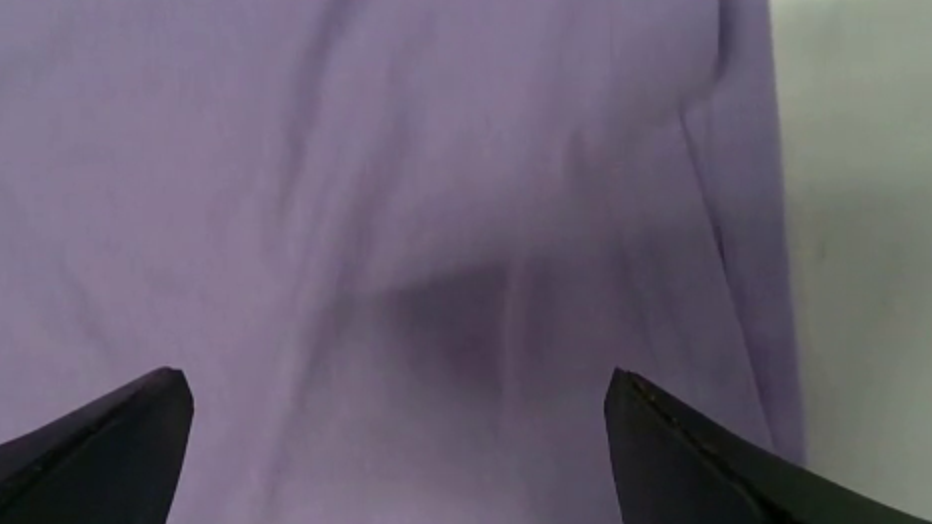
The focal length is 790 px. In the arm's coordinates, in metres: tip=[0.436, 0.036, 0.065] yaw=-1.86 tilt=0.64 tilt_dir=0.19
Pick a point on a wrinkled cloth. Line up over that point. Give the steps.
Wrinkled cloth: pixel (365, 119)
Where the gripper would land: (473, 306)
Offset right in the picture ≈ -0.028 m
Offset up in the picture ≈ 0.045 m
Picture right, in the arm's axes = (cos(yaw), sin(yaw)) = (cos(-1.86), sin(-1.86)) = (-0.285, -0.958)
Picture up, in the arm's axes = (-sin(yaw), cos(yaw)) = (0.958, -0.285)
Move = offset right × picture right + offset up × picture up = -0.028 × (-0.285, -0.958) + 0.045 × (0.958, -0.285) = (0.051, 0.014) m
Goal = tip + move = (0.436, 0.036) + (0.051, 0.014) = (0.487, 0.050) m
Distance to move = √(0.051² + 0.014²) = 0.053 m
Lined up to begin with (within 0.02 m)? 0.053 ≥ 0.02, so no
